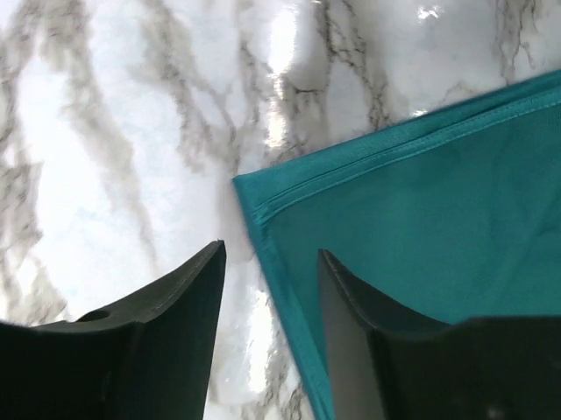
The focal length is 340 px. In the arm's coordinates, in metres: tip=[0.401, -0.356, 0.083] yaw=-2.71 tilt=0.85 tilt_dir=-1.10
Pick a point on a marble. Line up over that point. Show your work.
Marble: pixel (132, 131)
Where the gripper would land: (276, 243)
Error right in the image ≈ -0.086 m
Error up in the image ≈ 0.067 m
Image right, in the arm's axes = (cos(yaw), sin(yaw)) = (cos(-2.71), sin(-2.71)) = (-0.908, -0.418)
Image up, in the arm's axes = (-sin(yaw), cos(yaw)) = (0.418, -0.908)
Move = error right × image right + error up × image up = -0.086 × (-0.908, -0.418) + 0.067 × (0.418, -0.908) = (0.106, -0.025) m
Target = tip + move = (0.401, -0.356) + (0.106, -0.025) = (0.507, -0.381) m
Distance to move = √(0.106² + (-0.025)²) = 0.109 m
Already lined up (within 0.02 m)? 0.109 ≥ 0.02, so no
